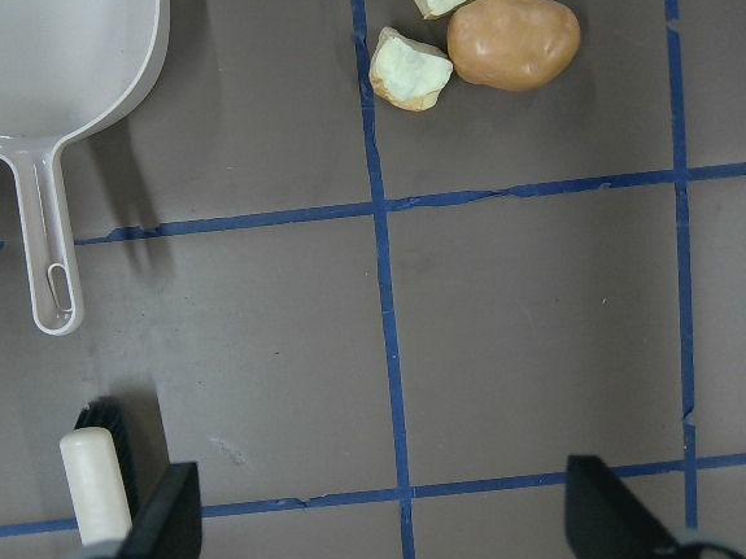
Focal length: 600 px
<question>Gripper-frame vertical error to the potato at (514, 40), in millimeters?</question>
<answer>The up/down offset of the potato at (514, 40) from the tool axis, in the gripper's frame, is 178 mm up.</answer>
<question>Tool tip moves 700 mm along its heading. Still short of the potato at (514, 40) afterwards?</question>
<answer>No.</answer>
<question>Please say if the potato at (514, 40) is on the left or right of the tool.</question>
<answer>To grasp the potato at (514, 40), the jaws have to slide right.</answer>
